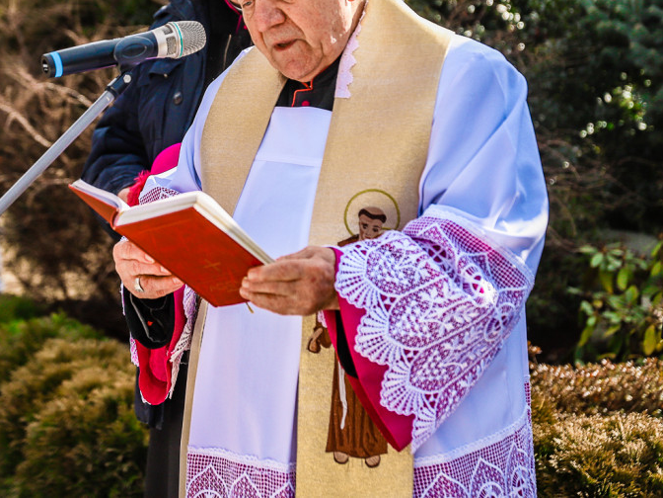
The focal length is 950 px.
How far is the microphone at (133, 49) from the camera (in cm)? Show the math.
Edge pixels: (44, 72), (205, 32)
Actual size parallel to the image plane: about 39.2 cm
Size in the image = sqrt((205 - 44)^2 + (72 - 32)^2) = 166 px
Depth = focal length * actual size / size in the image = 950 * 39.2 / 166 = 224.3 cm
